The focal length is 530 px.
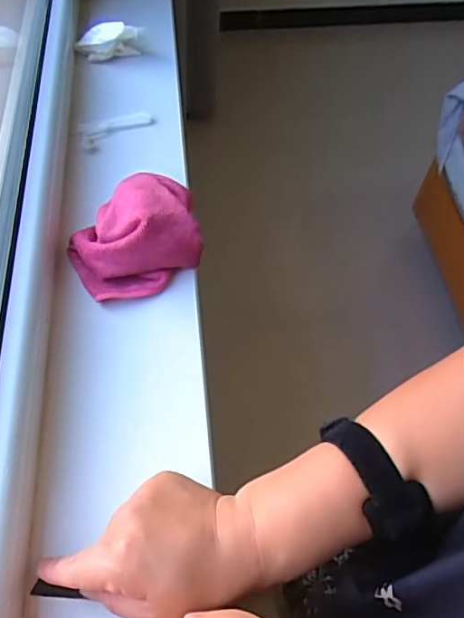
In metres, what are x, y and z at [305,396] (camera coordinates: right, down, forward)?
(0.337, 0.419, 2.562)

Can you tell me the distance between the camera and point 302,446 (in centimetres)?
260.0

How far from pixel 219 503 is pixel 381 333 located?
2224 millimetres

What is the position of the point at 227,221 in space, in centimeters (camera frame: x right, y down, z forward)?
(-2.5, -34.4, 212.0)

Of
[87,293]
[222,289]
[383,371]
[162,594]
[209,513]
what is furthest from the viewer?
[383,371]

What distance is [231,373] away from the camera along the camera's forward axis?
246.1cm

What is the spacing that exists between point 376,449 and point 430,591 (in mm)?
76

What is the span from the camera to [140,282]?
46.3cm

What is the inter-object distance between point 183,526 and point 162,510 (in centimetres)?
1.5

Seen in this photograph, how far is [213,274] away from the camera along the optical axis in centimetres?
226.1

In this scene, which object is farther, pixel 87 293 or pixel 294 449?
pixel 294 449

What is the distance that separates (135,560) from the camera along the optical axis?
0.281 meters

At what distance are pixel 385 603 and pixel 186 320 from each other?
0.257 meters

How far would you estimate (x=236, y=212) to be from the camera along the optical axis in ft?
6.925

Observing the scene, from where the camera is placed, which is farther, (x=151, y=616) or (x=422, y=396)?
(x=422, y=396)

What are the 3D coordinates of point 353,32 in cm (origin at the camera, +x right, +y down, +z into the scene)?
(54.8, -127.8, 256.9)

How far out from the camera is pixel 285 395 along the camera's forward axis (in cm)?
255.1

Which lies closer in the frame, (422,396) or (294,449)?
(422,396)

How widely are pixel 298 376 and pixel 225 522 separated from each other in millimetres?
2240

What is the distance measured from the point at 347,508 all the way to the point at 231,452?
94.79 inches

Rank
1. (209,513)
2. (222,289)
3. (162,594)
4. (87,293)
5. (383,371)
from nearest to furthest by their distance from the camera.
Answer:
(162,594) < (209,513) < (87,293) < (222,289) < (383,371)

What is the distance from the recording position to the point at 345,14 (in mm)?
2568

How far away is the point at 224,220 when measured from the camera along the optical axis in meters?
2.121
